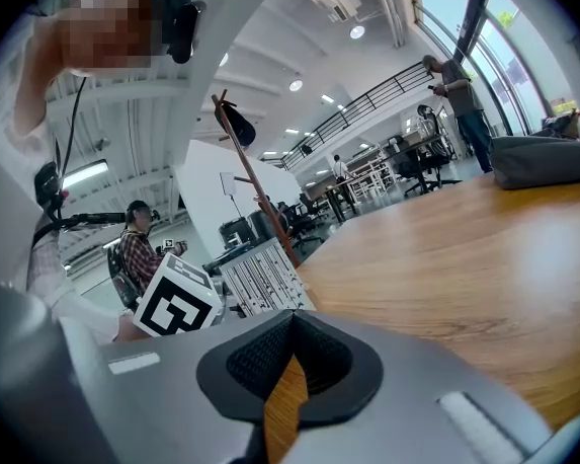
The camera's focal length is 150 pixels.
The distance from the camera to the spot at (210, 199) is 2.65 m.
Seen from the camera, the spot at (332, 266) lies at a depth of 0.37 m.
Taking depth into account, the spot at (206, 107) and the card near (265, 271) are 5.84 m apart.
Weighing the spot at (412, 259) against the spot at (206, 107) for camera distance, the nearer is the spot at (412, 259).
